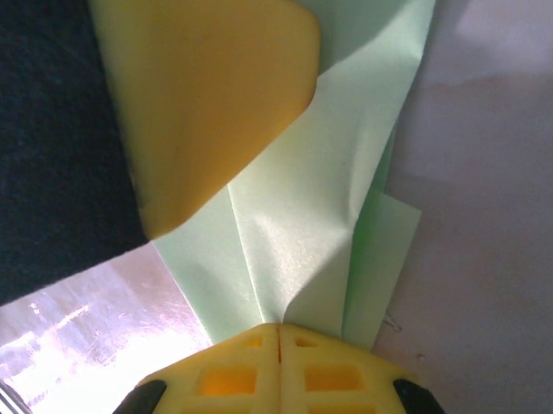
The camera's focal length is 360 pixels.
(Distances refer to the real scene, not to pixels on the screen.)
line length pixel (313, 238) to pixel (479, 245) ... 32 millimeters
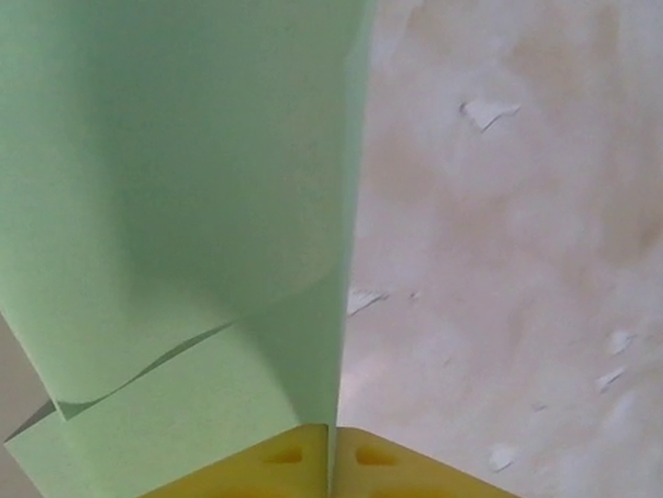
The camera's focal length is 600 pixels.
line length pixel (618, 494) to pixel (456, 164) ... 101 millimeters
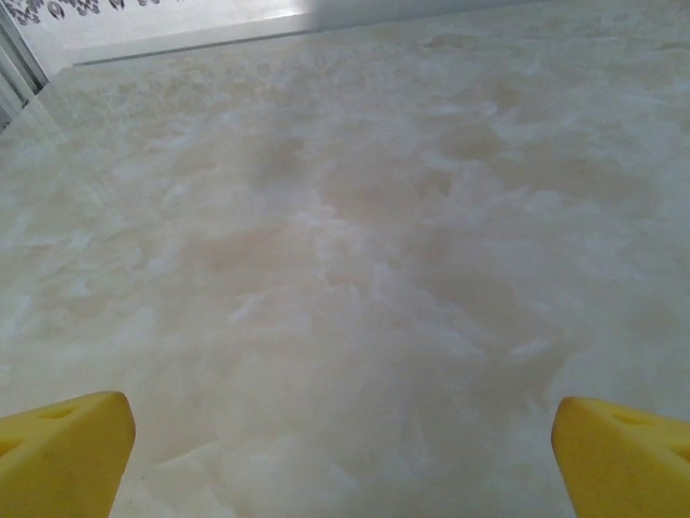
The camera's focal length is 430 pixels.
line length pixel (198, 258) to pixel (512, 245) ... 152 millimeters
